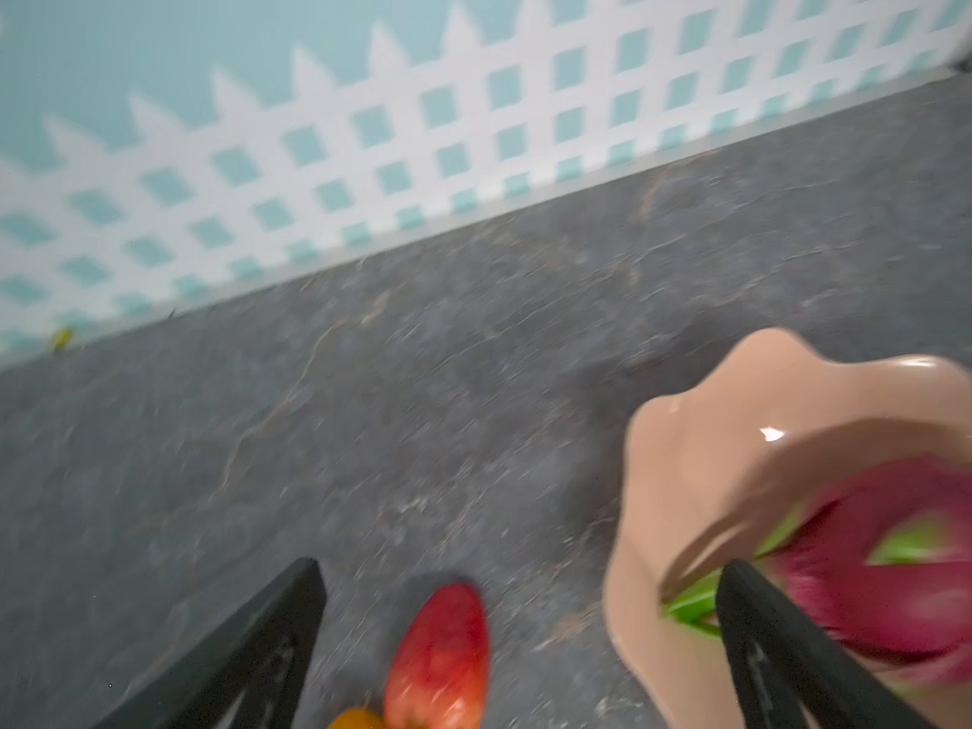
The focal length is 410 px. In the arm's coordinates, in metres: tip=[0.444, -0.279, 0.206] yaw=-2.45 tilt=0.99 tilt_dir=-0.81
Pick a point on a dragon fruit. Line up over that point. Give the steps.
Dragon fruit: at (924, 560)
Spot straight below the gripper: (540, 597)
Error right in the image ~ 0.173 m
Error up in the image ~ 0.011 m
Image right, in the arm's axes = (cos(yaw), sin(yaw)) = (cos(-2.45), sin(-2.45)) = (-0.770, -0.638)
Image up, in the arm's axes = (-sin(yaw), cos(yaw)) = (0.638, -0.770)
Move = error right * image right + error up * image up = 0.173 * (-0.770, -0.638) + 0.011 * (0.638, -0.770) = (-0.126, -0.119) m
Goal = tip + move = (0.444, -0.279) + (-0.126, -0.119) = (0.318, -0.398) m
Length of the move = sqrt((-0.126)**2 + (-0.119)**2) = 0.173 m
Lined up before moving (within 0.02 m)? 0.173 >= 0.02, so no
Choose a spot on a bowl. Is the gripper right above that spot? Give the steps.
Bowl: at (790, 418)
Spot straight below the gripper: (540, 597)
Error right in the image ~ 0.170 m
Error up in the image ~ 0.096 m
Image right, in the arm's axes = (cos(yaw), sin(yaw)) = (cos(-2.45), sin(-2.45)) = (-0.770, -0.638)
Image up, in the arm's axes = (-sin(yaw), cos(yaw)) = (0.638, -0.770)
Move = error right * image right + error up * image up = 0.170 * (-0.770, -0.638) + 0.096 * (0.638, -0.770) = (-0.070, -0.182) m
Goal = tip + move = (0.444, -0.279) + (-0.070, -0.182) = (0.374, -0.461) m
Length of the move = sqrt((-0.070)**2 + (-0.182)**2) = 0.195 m
Lined up (within 0.02 m)? 0.195 >= 0.02, so no
